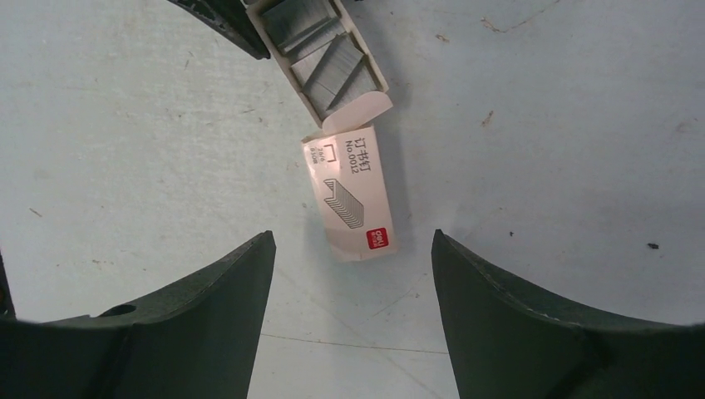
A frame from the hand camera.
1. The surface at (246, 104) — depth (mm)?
157 millimeters
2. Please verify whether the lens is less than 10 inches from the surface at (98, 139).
yes
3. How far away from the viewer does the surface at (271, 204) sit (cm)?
17.0 centimeters
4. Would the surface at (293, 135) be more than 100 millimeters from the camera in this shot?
yes
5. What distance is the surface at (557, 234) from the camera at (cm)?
16.1 centimeters
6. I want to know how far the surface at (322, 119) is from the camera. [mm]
144 millimeters
